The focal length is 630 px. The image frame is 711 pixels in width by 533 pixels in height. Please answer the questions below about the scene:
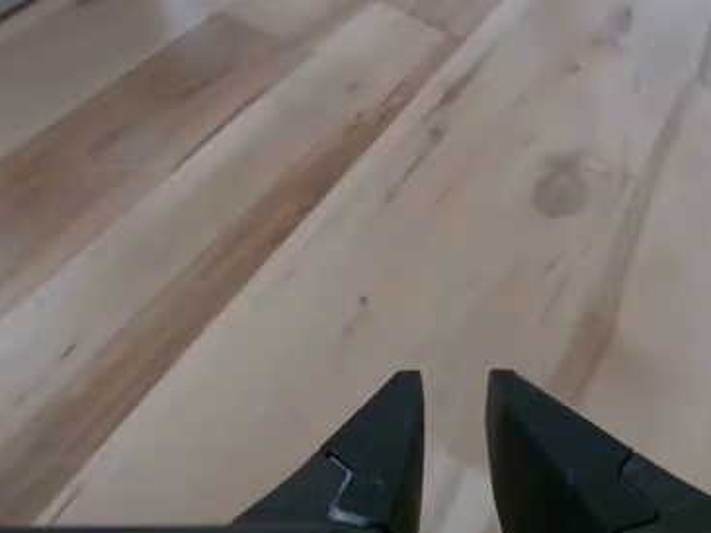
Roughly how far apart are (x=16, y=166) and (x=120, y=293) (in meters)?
0.06

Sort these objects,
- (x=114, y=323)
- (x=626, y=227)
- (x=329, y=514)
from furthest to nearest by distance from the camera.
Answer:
(x=626, y=227) > (x=114, y=323) > (x=329, y=514)

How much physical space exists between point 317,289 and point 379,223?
0.03 meters

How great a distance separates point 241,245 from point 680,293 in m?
0.14

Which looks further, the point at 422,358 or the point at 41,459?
the point at 422,358

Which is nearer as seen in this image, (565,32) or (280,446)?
(280,446)

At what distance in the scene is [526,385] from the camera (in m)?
0.10

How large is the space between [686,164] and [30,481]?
0.771 ft

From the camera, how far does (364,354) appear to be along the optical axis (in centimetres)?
17.2

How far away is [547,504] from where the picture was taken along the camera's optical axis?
72mm

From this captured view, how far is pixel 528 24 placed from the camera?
280 mm

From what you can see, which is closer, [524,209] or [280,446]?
[280,446]

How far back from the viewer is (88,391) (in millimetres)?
160

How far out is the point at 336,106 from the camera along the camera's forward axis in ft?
0.76

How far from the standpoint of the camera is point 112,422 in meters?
0.16

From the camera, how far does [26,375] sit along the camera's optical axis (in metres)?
0.16

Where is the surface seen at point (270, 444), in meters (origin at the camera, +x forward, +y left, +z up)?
(0.155, 0.020, -0.044)

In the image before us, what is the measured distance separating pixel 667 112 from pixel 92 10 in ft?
0.75

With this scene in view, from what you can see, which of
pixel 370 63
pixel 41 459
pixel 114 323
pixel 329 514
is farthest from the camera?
pixel 370 63

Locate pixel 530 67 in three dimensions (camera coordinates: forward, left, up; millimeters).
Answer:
(261, -73, 83)

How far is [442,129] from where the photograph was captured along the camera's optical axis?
0.23 m

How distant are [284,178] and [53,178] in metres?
0.07

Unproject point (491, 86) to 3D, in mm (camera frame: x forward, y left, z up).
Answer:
(250, -54, 71)
